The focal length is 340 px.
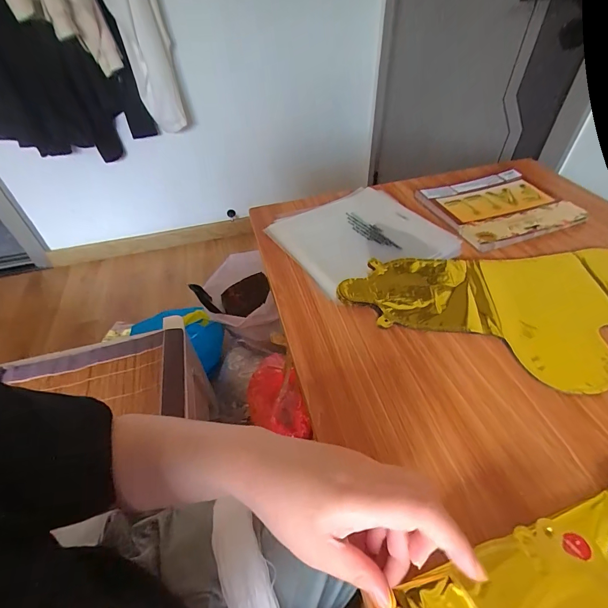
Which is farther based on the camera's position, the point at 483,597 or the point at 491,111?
the point at 491,111

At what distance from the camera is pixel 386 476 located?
0.212 meters

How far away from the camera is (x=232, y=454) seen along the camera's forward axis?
0.252m

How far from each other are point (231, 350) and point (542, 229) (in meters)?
0.897

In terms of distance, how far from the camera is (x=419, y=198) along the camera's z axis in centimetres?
55.2

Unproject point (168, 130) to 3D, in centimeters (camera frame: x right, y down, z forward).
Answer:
(-53.6, -68.6, 133.0)

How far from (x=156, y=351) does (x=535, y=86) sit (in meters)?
1.093

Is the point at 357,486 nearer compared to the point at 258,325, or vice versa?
the point at 357,486

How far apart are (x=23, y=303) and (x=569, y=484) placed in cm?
213.9

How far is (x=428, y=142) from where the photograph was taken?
149.4 centimetres

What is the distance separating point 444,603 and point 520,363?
0.728 ft

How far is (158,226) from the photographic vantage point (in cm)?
163.8

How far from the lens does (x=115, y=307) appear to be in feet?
5.854

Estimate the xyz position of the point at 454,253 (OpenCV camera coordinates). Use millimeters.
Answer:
(202, -68, 450)

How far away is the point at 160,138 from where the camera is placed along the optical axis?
1387 mm

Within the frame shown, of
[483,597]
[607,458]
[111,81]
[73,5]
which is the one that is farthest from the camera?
[111,81]

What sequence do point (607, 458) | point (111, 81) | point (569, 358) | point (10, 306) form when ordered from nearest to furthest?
point (607, 458) < point (569, 358) < point (111, 81) < point (10, 306)

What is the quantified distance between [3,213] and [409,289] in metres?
1.819

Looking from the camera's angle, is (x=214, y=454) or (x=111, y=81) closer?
(x=214, y=454)

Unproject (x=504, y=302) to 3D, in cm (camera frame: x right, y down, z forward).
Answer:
(23.1, -0.2, 38.6)

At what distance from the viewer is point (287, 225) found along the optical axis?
524mm

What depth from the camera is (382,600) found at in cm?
21.1

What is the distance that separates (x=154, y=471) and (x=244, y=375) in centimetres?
85.9
